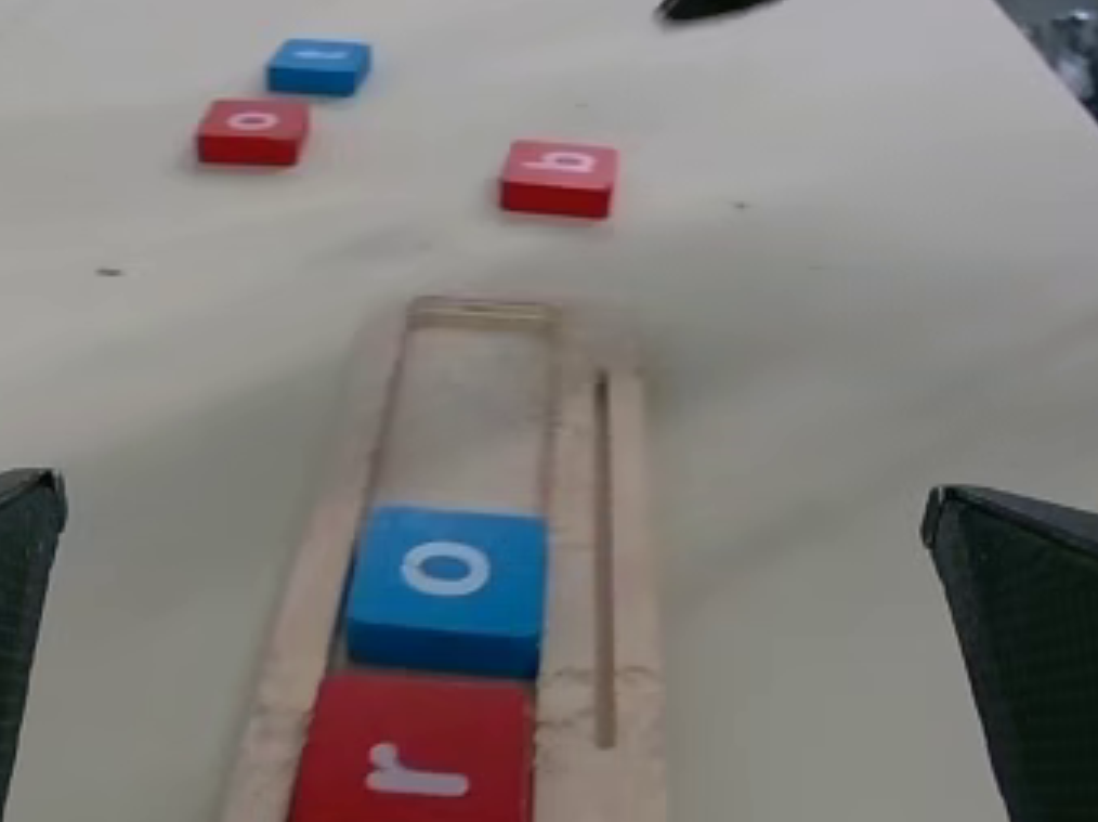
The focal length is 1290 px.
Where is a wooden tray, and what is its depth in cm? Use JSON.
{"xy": [488, 404], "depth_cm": 28.7}
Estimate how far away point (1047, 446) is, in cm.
28.2
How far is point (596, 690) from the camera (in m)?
0.21
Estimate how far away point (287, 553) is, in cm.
24.7
